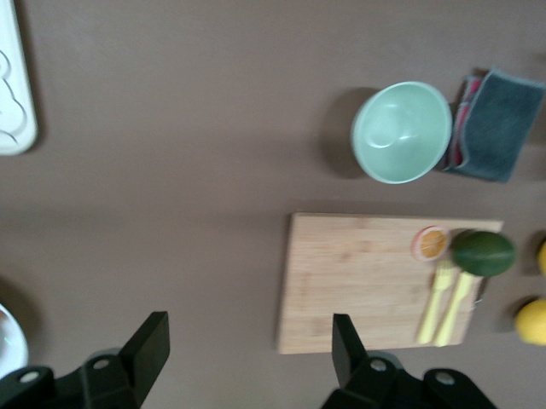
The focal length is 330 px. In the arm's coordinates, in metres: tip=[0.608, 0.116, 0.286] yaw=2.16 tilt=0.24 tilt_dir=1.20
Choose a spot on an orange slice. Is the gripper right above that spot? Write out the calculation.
Orange slice: at (431, 242)
Where the gripper would land: (233, 184)
Error right in the picture ≈ 0.288 m
Error up in the picture ≈ -0.098 m
Picture right, in the arm's axes = (cos(yaw), sin(yaw)) = (cos(2.16), sin(2.16)) = (-0.556, 0.831)
Picture up, in the arm's axes = (-sin(yaw), cos(yaw)) = (-0.831, -0.556)
Move = error right × picture right + error up × picture up = 0.288 × (-0.556, 0.831) + (-0.098) × (-0.831, -0.556) = (-0.079, 0.294) m
New position = tip + move = (0.608, 0.116) + (-0.079, 0.294) = (0.529, 0.410) m
Length of the move = √((-0.079)² + 0.294²) = 0.304 m
Lined up (within 0.02 m)? 0.304 ≥ 0.02, so no
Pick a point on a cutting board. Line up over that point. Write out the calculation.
Cutting board: at (351, 264)
Where the gripper would land: (233, 184)
Error right in the picture ≈ 0.168 m
Error up in the picture ≈ -0.125 m
Picture right, in the arm's axes = (cos(yaw), sin(yaw)) = (cos(2.16), sin(2.16)) = (-0.556, 0.831)
Picture up, in the arm's axes = (-sin(yaw), cos(yaw)) = (-0.831, -0.556)
Move = error right × picture right + error up × picture up = 0.168 × (-0.556, 0.831) + (-0.125) × (-0.831, -0.556) = (0.010, 0.209) m
New position = tip + move = (0.608, 0.116) + (0.010, 0.209) = (0.618, 0.325) m
Length of the move = √(0.010² + 0.209²) = 0.209 m
Lined up before the move (within 0.02 m)? 0.209 ≥ 0.02, so no
